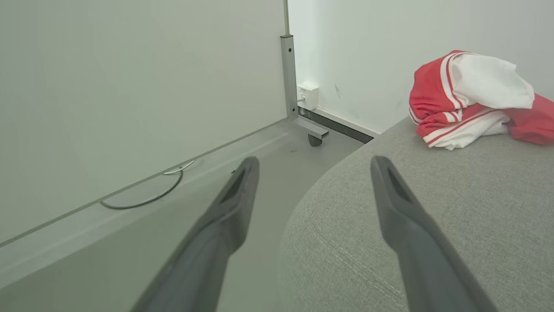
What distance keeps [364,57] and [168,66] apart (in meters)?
0.58

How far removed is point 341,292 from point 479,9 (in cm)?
70.9

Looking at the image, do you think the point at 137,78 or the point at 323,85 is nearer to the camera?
the point at 137,78

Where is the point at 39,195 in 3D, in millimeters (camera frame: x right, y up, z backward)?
(-521, -86, -659)

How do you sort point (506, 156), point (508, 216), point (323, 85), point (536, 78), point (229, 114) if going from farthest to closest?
1. point (323, 85)
2. point (229, 114)
3. point (536, 78)
4. point (506, 156)
5. point (508, 216)

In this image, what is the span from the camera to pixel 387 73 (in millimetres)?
838

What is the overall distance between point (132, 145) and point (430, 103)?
69.2 cm

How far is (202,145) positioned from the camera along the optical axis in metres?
0.88

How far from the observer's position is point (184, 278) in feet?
0.22

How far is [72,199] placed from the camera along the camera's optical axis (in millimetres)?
705

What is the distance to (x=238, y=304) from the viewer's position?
53.9 centimetres

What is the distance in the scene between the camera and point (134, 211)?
82.7cm

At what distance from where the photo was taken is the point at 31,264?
0.69 m

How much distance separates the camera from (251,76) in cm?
89.3

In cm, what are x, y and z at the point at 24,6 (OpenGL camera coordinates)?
(-45.6, 27.1, -53.2)

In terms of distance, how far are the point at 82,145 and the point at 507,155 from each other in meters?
0.81

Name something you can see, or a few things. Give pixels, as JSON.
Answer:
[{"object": "cable", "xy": [127, 207]}]

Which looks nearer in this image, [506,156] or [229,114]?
[506,156]
